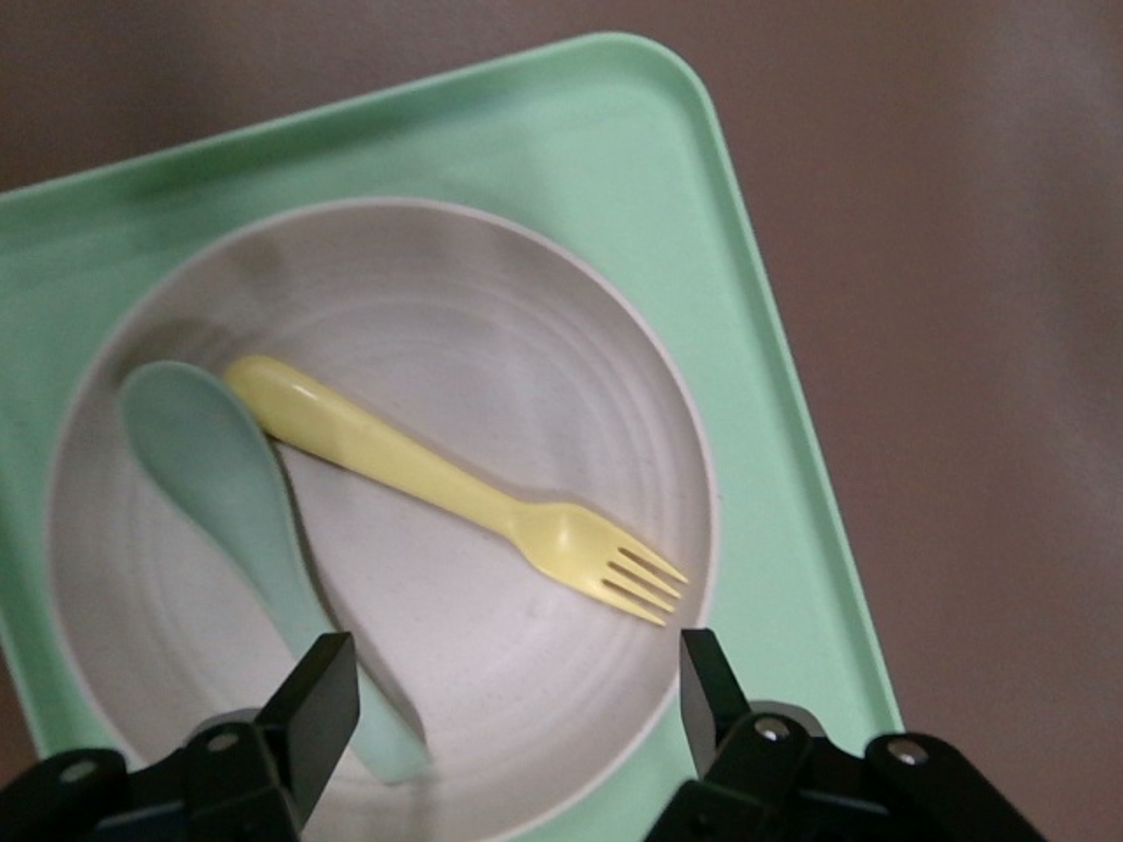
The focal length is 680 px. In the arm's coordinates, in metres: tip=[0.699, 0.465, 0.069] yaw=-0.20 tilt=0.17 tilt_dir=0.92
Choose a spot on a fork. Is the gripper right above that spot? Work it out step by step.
Fork: at (574, 544)
Spot straight below the gripper: (517, 611)
Gap right in the image ≈ 0.018 m
Gap up in the image ≈ 0.022 m
Image right, in the arm's axes = (cos(yaw), sin(yaw)) = (cos(-0.20), sin(-0.20)) = (0.980, -0.199)
Image up, in the arm's axes = (-sin(yaw), cos(yaw)) = (0.199, 0.980)
Move = gap right · image right + gap up · image up = 0.018 · (0.980, -0.199) + 0.022 · (0.199, 0.980) = (0.022, 0.018) m
New position = tip + move = (0.699, 0.465) + (0.022, 0.018) = (0.721, 0.483) m
Length of the move = √(0.022² + 0.018²) = 0.028 m
Lined up (within 0.02 m)? 0.028 ≥ 0.02, so no
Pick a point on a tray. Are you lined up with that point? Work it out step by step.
Tray: at (583, 139)
Spot straight below the gripper: (517, 611)
Gap right in the image ≈ 0.024 m
Gap up in the image ≈ 0.161 m
Image right, in the arm's axes = (cos(yaw), sin(yaw)) = (cos(-0.20), sin(-0.20)) = (0.980, -0.199)
Image up, in the arm's axes = (-sin(yaw), cos(yaw)) = (0.199, 0.980)
Move = gap right · image right + gap up · image up = 0.024 · (0.980, -0.199) + 0.161 · (0.199, 0.980) = (0.056, 0.153) m
New position = tip + move = (0.699, 0.465) + (0.056, 0.153) = (0.755, 0.618) m
Length of the move = √(0.056² + 0.153²) = 0.163 m
Lined up (within 0.02 m)? 0.163 ≥ 0.02, so no
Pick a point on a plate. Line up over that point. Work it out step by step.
Plate: at (446, 316)
Spot straight below the gripper: (517, 611)
Gap right in the image ≈ -0.023 m
Gap up in the image ≈ 0.096 m
Image right, in the arm's axes = (cos(yaw), sin(yaw)) = (cos(-0.20), sin(-0.20)) = (0.980, -0.199)
Image up, in the arm's axes = (-sin(yaw), cos(yaw)) = (0.199, 0.980)
Move = gap right · image right + gap up · image up = -0.023 · (0.980, -0.199) + 0.096 · (0.199, 0.980) = (-0.003, 0.099) m
New position = tip + move = (0.699, 0.465) + (-0.003, 0.099) = (0.696, 0.564) m
Length of the move = √((-0.003)² + 0.099²) = 0.099 m
Lined up before the move (within 0.02 m)? 0.099 ≥ 0.02, so no
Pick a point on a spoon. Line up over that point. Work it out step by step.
Spoon: at (197, 439)
Spot straight below the gripper: (517, 611)
Gap right in the image ≈ -0.094 m
Gap up in the image ≈ 0.057 m
Image right, in the arm's axes = (cos(yaw), sin(yaw)) = (cos(-0.20), sin(-0.20)) = (0.980, -0.199)
Image up, in the arm's axes = (-sin(yaw), cos(yaw)) = (0.199, 0.980)
Move = gap right · image right + gap up · image up = -0.094 · (0.980, -0.199) + 0.057 · (0.199, 0.980) = (-0.081, 0.075) m
New position = tip + move = (0.699, 0.465) + (-0.081, 0.075) = (0.618, 0.540) m
Length of the move = √((-0.081)² + 0.075²) = 0.110 m
Lined up before the move (within 0.02 m)? 0.110 ≥ 0.02, so no
